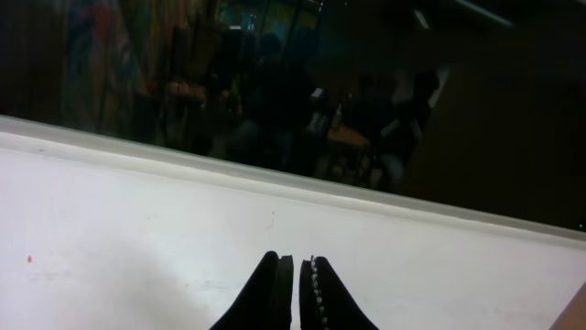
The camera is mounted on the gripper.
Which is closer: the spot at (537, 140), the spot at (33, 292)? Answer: the spot at (33, 292)
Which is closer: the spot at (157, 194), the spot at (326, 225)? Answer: the spot at (157, 194)
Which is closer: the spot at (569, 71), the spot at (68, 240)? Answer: the spot at (68, 240)
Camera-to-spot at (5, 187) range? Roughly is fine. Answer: 0.42 metres
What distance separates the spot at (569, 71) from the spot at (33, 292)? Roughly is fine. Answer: 1.13 metres
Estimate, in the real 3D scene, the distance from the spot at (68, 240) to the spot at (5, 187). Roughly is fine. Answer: 0.11 metres
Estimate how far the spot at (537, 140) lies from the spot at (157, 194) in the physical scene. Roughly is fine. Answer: 0.83 metres
